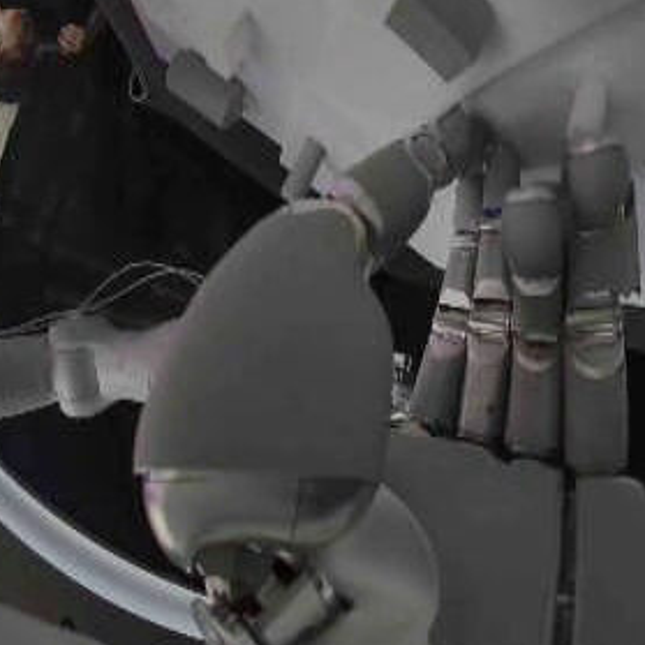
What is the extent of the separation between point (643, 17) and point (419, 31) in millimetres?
54

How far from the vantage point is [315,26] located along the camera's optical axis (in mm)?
107

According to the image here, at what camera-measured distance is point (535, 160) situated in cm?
9.7

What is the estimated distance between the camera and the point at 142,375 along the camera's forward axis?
0.391 m

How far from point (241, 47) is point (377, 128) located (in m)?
0.083

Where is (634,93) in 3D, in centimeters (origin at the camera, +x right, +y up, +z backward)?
(8.0, 4.6, -4.4)

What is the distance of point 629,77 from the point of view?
42 mm

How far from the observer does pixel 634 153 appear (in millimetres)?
59

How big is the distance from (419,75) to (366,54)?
2.4 cm

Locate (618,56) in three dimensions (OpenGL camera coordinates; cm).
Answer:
(7.0, 5.0, -4.1)

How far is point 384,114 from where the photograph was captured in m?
0.132

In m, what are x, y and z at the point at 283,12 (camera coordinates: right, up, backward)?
(-0.023, 0.104, -0.109)

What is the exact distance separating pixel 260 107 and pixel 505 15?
218mm

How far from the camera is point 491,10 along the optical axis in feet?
0.167

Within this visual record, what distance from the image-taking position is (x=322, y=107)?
160mm

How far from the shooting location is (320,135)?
176mm
